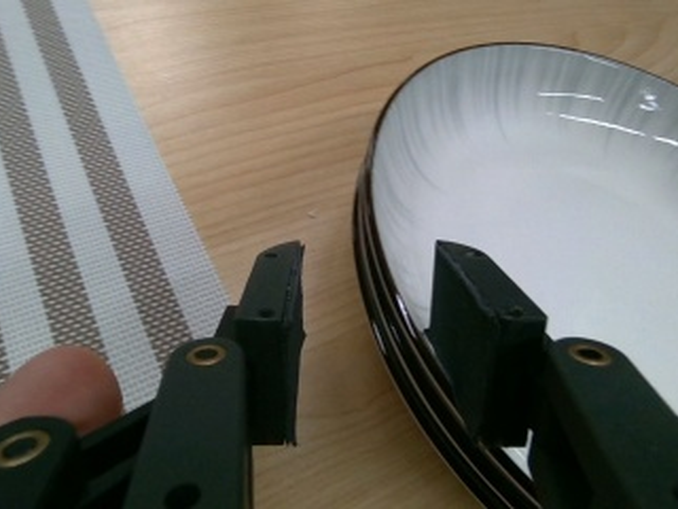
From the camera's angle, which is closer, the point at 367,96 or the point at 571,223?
the point at 571,223

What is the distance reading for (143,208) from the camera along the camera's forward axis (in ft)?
0.500

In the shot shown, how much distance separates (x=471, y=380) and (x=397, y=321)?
0.017 meters

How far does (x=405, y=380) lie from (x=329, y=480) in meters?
0.050

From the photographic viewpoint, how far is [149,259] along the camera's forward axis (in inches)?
5.62

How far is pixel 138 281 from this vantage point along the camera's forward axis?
138 millimetres

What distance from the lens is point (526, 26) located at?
0.291 metres

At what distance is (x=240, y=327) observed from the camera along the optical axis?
0.073 metres

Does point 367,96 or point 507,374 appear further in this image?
point 367,96

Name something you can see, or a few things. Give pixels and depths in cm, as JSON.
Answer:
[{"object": "plate", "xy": [602, 213], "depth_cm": 18.4}]

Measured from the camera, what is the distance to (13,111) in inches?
6.37

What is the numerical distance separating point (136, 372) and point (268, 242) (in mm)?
58

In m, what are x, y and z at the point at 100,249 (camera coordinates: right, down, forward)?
(-0.074, -0.002, 0.141)

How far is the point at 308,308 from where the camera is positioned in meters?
0.147

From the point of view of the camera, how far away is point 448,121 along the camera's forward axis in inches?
6.36

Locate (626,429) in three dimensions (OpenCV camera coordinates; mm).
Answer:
(33, 20, 54)

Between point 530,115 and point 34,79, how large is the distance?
7.54 inches

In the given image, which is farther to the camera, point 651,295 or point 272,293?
point 651,295
